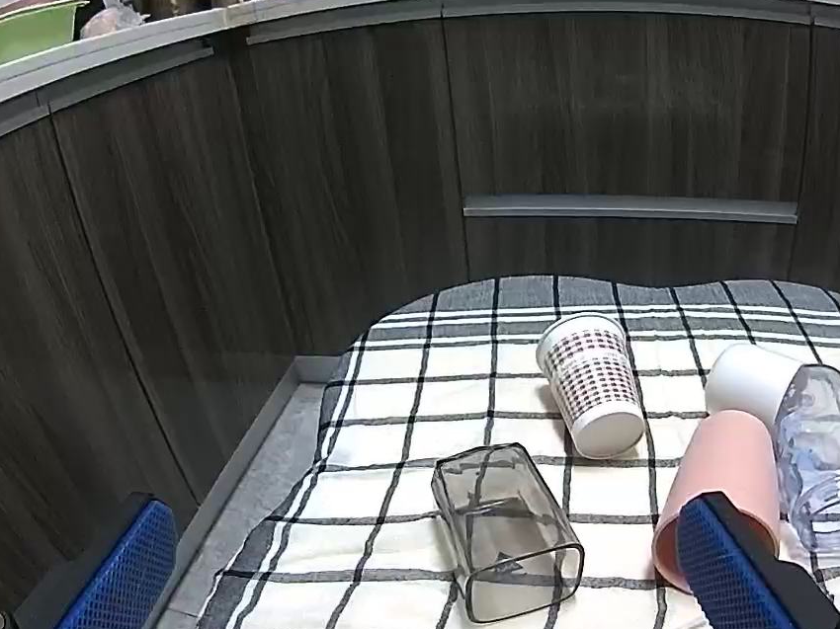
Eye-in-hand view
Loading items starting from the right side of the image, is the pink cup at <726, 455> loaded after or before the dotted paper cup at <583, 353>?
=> before
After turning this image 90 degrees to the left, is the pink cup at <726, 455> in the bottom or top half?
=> top
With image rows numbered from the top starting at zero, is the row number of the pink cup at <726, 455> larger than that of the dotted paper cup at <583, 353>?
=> yes
